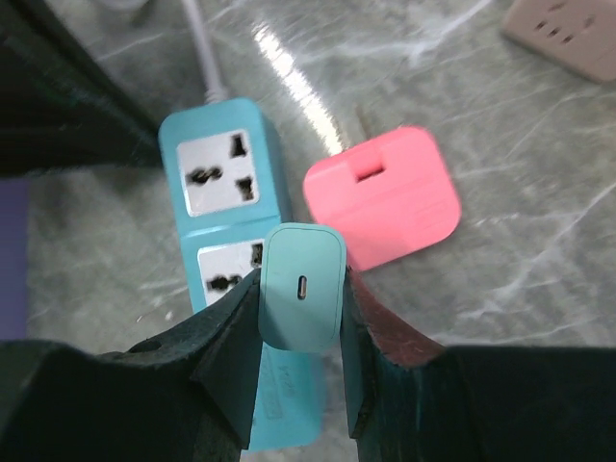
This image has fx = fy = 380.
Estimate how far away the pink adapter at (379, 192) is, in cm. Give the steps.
Physical size ~ 5.6 cm
Opposite edges: (359, 144), (405, 254)
Size in the image = sqrt((405 - 359)**2 + (254 - 144)**2) = 119 px
Distance = focal length * physical size / size in the image = 380 * 5.6 / 119 = 17.9 cm
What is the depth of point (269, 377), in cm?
16.8
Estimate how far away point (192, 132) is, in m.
0.17
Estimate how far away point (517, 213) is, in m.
0.18
